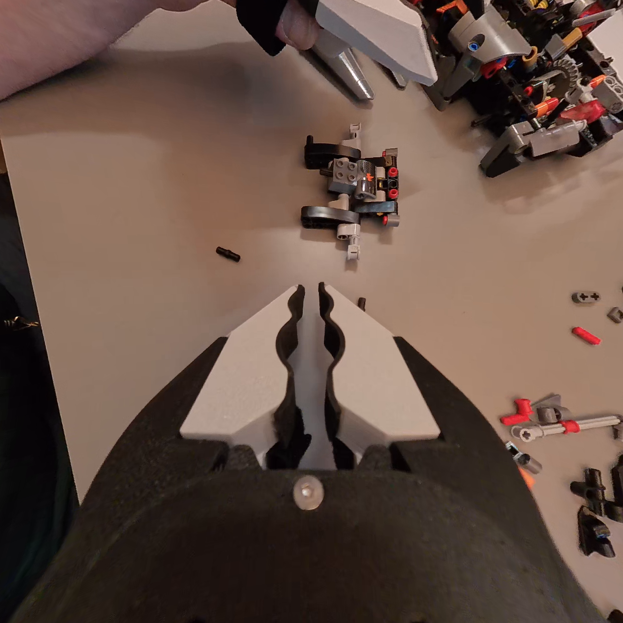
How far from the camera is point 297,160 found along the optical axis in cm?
19.4

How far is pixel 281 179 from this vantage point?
0.629ft

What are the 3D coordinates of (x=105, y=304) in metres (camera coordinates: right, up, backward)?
(-0.136, 0.004, -0.173)

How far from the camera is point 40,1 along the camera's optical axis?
0.166 m

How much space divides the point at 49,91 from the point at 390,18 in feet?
0.847

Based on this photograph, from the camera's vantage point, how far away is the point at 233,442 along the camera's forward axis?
0.205 feet

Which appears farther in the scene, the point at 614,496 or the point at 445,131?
the point at 445,131

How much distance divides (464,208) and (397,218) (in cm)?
5.9

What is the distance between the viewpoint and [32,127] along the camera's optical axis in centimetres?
19.7

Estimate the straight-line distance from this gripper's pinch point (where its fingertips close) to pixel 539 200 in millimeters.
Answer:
181

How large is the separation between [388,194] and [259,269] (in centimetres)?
10.1

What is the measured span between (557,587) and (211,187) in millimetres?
229

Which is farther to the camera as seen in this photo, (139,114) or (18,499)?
(139,114)

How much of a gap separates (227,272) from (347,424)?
139mm

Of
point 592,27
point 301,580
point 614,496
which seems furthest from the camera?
point 592,27

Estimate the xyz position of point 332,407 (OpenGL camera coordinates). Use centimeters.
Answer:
(0.6, -2.7, -7.5)

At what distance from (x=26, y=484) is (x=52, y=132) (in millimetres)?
248

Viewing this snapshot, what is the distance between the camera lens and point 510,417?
158mm

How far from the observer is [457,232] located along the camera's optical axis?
185 mm

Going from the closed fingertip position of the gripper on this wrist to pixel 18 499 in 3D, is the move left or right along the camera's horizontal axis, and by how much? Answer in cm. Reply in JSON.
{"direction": "left", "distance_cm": 18.5}

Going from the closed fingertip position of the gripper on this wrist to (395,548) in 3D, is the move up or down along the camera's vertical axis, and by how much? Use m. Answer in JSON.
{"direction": "down", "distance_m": 0.054}

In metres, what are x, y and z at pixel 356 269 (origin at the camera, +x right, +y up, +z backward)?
(0.031, 0.029, -0.180)

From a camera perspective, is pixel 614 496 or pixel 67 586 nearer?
pixel 67 586

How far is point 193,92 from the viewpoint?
20.4 cm

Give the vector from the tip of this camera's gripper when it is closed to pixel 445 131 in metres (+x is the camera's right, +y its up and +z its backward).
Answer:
(0.102, 0.123, -0.048)

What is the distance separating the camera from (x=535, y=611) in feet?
0.122

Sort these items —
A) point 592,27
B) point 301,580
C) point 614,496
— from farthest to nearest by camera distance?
point 592,27
point 614,496
point 301,580
